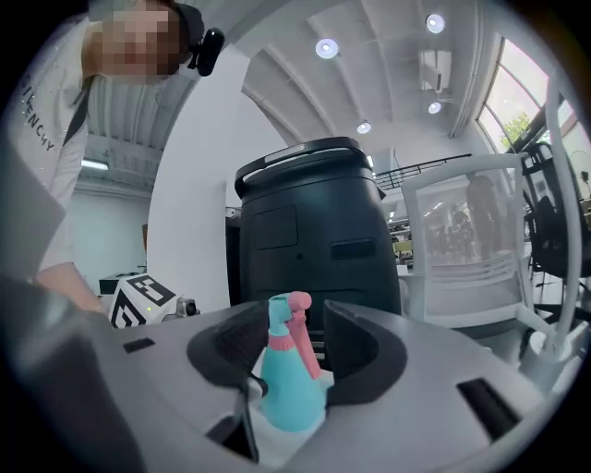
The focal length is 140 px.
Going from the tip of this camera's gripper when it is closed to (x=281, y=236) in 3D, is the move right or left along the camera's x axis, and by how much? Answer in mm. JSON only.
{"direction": "left", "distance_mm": 34}

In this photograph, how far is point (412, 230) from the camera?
14.74 inches

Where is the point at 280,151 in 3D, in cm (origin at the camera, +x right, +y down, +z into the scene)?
(-4.4, -24.9, 37.9)

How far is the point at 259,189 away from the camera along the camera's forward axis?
47.4cm

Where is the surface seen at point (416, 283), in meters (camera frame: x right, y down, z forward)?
(0.413, 0.165, 0.368)

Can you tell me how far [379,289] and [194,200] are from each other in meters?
0.590

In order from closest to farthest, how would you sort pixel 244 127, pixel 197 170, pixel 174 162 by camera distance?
1. pixel 174 162
2. pixel 197 170
3. pixel 244 127

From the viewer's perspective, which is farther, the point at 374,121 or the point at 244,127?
the point at 374,121

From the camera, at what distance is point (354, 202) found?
368 mm

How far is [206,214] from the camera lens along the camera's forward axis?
1.316 ft

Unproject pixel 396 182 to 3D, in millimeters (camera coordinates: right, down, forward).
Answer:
(3887, -1983, 4455)

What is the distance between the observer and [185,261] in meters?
0.327

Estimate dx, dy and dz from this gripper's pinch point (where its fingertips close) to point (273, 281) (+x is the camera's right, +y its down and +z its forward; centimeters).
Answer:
(-5.7, 8.9, 29.9)

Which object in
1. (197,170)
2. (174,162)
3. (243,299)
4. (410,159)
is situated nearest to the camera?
(174,162)

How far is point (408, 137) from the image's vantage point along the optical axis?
371.1cm

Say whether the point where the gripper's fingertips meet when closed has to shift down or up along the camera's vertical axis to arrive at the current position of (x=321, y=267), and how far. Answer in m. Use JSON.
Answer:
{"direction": "down", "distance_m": 0.035}

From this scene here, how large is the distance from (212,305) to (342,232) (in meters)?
0.442

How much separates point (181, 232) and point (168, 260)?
0.286 feet

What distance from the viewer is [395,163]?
15.668 feet

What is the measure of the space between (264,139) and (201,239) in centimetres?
252.9

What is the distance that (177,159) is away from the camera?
326mm

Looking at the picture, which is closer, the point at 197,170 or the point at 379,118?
the point at 197,170

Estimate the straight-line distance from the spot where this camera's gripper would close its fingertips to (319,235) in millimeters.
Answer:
284

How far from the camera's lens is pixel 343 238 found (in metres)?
0.357

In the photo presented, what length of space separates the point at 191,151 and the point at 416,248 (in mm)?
815

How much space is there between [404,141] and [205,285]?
6.804 meters

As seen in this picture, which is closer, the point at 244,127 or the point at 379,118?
the point at 244,127
